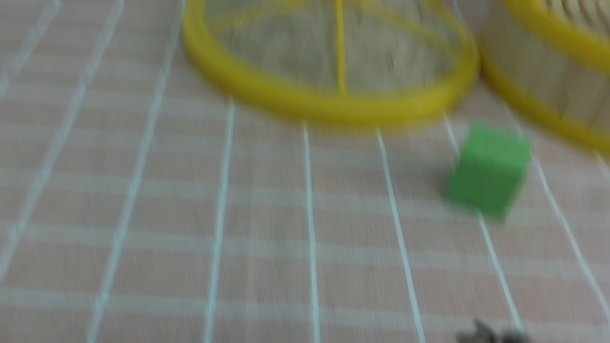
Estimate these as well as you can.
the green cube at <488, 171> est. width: 3.5 centimetres
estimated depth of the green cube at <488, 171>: 30.6 centimetres
